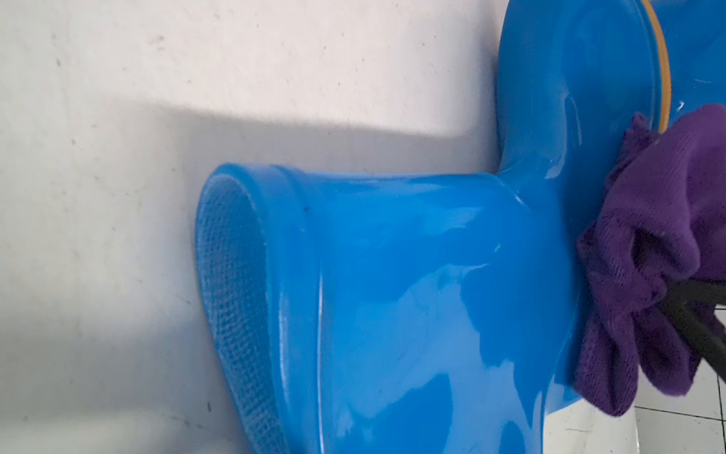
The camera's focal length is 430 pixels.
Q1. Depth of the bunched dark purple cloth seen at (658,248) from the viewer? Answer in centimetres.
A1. 23.0 cm.

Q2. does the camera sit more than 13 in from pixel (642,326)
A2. No.

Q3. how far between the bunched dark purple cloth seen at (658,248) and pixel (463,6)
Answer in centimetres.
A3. 15.6 cm.

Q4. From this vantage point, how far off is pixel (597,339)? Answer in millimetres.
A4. 253 mm.

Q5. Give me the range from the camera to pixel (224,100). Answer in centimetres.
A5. 11.3 cm.

